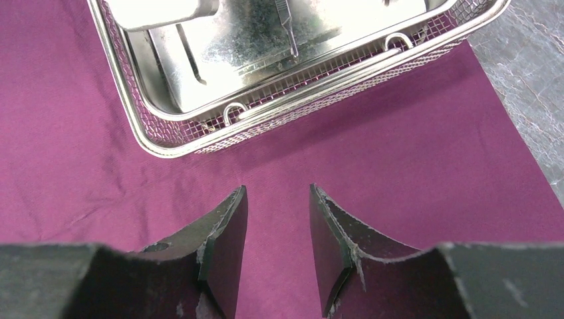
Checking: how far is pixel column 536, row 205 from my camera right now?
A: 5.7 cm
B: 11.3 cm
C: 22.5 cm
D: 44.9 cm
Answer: C
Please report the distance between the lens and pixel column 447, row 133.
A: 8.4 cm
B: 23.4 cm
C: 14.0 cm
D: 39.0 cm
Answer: B
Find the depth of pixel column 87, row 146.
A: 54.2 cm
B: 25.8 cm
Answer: B
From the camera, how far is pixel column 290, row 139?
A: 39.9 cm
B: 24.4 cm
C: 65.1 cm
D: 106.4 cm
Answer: B
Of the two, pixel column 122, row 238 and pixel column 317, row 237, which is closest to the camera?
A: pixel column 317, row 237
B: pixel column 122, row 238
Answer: A
